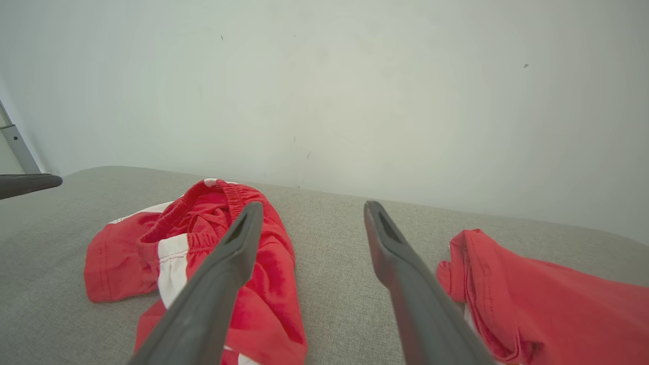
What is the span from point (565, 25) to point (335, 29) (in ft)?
1.158

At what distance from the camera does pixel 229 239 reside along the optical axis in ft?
0.285

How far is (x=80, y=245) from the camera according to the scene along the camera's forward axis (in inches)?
11.08

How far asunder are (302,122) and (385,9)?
0.252 metres

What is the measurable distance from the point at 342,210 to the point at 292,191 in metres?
0.101

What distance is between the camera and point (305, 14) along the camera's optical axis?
452mm

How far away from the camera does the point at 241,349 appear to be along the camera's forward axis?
0.129 m

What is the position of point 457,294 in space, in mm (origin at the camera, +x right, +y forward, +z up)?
(111, 214, -94)

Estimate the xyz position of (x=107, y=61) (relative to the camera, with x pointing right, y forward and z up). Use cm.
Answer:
(-54.9, 61.5, 30.7)

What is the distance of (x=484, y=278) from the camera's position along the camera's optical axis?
196 mm

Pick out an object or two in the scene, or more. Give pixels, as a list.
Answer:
- shorts (207, 245)

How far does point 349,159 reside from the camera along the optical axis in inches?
21.84

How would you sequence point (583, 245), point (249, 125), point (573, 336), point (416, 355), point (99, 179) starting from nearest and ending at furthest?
1. point (416, 355)
2. point (573, 336)
3. point (583, 245)
4. point (99, 179)
5. point (249, 125)

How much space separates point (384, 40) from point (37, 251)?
0.568 metres

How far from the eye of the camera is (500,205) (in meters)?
0.508

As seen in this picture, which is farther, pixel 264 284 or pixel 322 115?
pixel 322 115

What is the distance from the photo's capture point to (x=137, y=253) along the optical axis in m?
0.224

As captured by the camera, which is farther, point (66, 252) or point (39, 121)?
point (39, 121)
